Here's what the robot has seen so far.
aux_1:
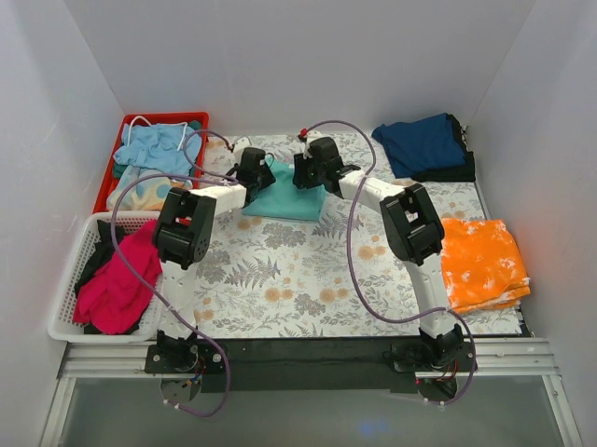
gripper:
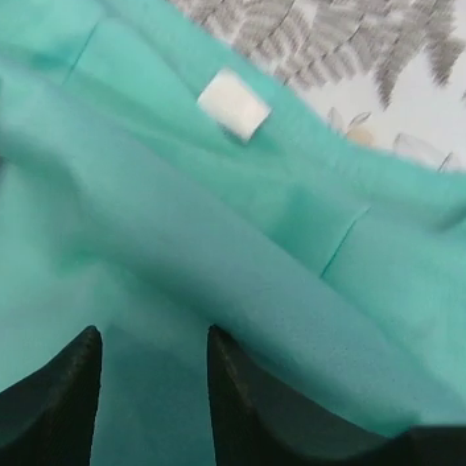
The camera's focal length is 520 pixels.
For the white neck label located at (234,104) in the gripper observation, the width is 0.017 meters.
